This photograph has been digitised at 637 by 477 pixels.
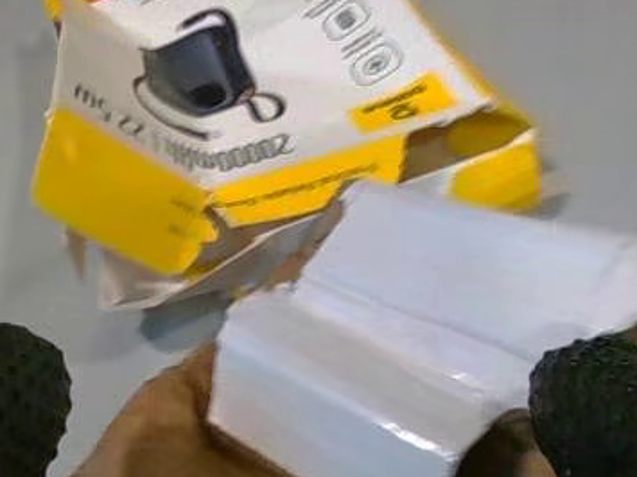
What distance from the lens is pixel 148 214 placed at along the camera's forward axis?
0.551ft

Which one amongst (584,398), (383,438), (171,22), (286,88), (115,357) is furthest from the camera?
(171,22)

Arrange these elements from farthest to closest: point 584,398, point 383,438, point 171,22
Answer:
point 171,22
point 383,438
point 584,398

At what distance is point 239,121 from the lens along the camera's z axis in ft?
0.667

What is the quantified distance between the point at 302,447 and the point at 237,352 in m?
0.020

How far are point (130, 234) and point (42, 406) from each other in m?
0.081

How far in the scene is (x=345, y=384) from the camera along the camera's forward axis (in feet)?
0.387

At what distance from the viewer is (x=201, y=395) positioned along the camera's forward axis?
0.134 metres

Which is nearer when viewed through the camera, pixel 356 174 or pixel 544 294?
pixel 544 294

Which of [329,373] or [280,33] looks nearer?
[329,373]

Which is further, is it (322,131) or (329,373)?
(322,131)

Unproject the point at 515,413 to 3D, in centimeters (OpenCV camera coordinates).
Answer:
(3.3, 2.9, 12.1)

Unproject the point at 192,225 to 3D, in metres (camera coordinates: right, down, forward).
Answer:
(-0.030, -0.003, 0.174)

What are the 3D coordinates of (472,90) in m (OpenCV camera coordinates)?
(0.038, -0.036, 0.188)

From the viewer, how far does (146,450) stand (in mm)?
126

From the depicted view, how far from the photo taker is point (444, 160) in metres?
0.183

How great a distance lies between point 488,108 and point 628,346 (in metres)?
0.098

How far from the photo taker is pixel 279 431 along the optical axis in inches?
4.82

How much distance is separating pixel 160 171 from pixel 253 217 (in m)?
0.025

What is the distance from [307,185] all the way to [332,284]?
3.9cm

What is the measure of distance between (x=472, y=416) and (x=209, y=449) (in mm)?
47

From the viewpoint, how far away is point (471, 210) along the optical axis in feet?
0.494

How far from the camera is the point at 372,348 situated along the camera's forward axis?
0.423 feet
